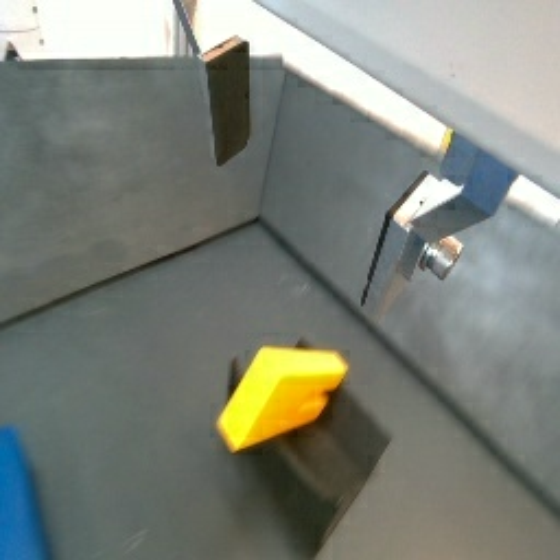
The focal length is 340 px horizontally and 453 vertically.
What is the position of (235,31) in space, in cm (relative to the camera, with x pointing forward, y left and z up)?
(81.3, 9.1, 44.9)

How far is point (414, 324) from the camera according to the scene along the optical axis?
0.438 meters

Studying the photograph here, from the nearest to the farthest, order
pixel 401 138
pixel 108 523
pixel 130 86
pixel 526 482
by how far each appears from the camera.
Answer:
1. pixel 108 523
2. pixel 526 482
3. pixel 130 86
4. pixel 401 138

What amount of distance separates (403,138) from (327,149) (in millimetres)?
117

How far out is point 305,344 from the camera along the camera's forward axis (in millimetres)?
375

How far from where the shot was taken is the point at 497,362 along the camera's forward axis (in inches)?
15.52

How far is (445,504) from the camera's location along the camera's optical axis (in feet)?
1.089

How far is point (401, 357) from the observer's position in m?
0.439

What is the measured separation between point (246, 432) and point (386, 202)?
1.189ft

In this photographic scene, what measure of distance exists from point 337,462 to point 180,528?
14.9 centimetres

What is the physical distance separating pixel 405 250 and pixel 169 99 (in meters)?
0.469

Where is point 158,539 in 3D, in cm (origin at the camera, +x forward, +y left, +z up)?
(27.0, 9.1, -15.3)

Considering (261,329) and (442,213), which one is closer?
(442,213)

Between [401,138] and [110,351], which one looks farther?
[401,138]

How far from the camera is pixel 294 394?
10.10 inches

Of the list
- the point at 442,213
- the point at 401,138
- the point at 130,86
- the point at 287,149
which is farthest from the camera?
the point at 287,149

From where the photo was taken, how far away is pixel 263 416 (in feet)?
0.753

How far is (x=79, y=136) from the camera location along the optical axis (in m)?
0.414

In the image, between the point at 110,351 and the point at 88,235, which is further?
the point at 88,235

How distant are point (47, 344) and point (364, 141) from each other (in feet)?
1.542

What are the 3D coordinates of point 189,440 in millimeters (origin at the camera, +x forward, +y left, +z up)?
(324, 80, -113)

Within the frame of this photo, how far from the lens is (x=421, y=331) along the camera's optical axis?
433mm

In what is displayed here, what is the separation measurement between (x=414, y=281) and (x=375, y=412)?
148mm
